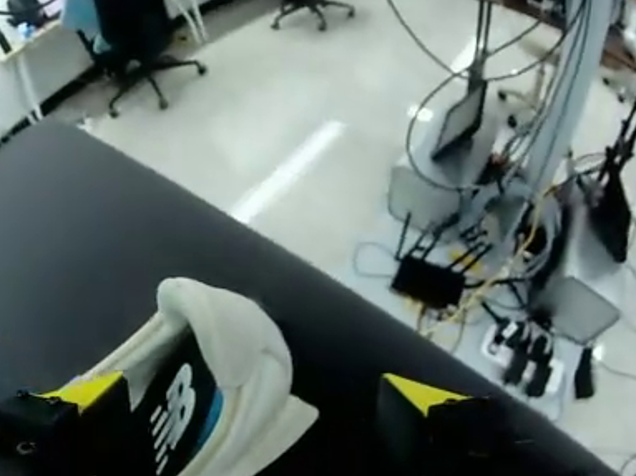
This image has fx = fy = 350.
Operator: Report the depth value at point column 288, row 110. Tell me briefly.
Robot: Maybe 66 inches.
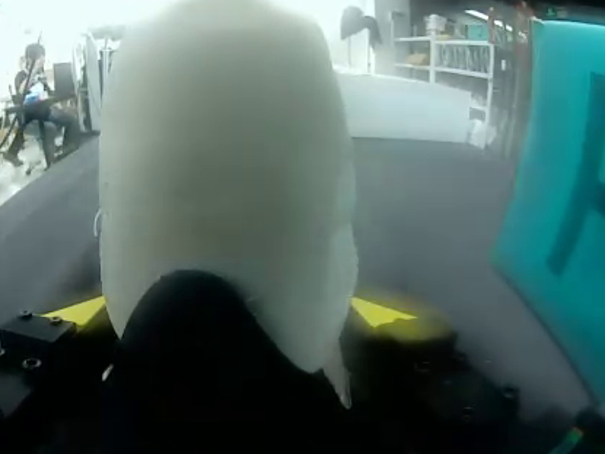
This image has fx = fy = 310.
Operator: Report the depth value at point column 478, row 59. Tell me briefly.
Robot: Maybe 107 inches.
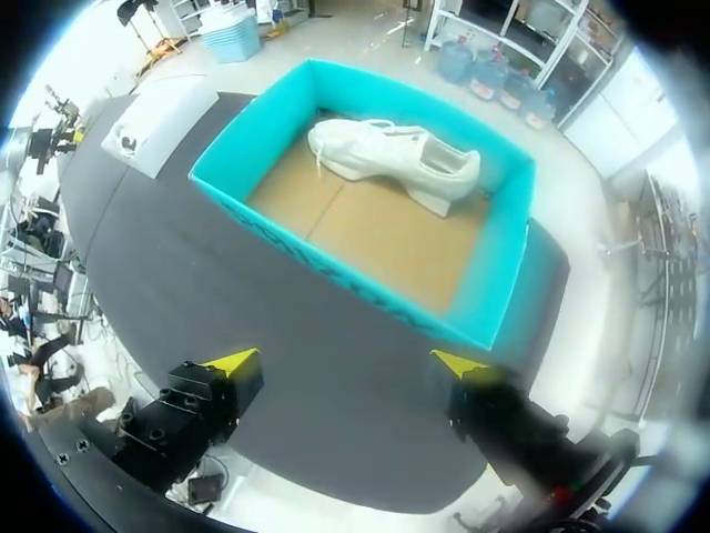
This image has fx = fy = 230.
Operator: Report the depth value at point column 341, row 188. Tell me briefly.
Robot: Maybe 15 inches.
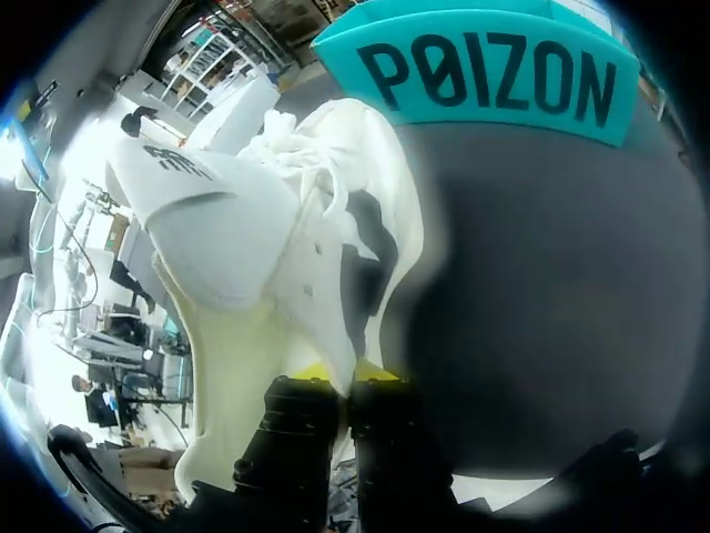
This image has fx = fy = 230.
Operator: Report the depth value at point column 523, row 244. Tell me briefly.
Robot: Maybe 7 inches.
